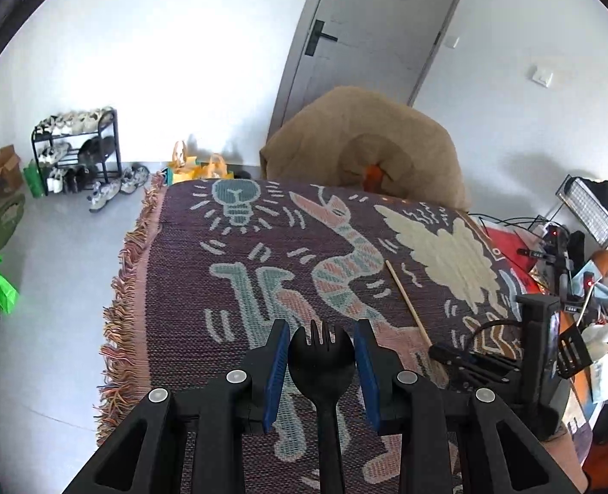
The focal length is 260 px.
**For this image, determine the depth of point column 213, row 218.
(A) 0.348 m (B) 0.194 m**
(A) 0.348 m

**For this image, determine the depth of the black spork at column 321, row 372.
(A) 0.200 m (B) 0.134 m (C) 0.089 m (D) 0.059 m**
(C) 0.089 m

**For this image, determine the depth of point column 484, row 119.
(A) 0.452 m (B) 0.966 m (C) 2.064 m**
(B) 0.966 m

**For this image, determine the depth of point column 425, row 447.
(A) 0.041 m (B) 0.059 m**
(A) 0.041 m

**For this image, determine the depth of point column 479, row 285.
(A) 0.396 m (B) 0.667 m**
(A) 0.396 m

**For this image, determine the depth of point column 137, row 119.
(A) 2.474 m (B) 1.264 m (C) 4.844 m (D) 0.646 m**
(B) 1.264 m

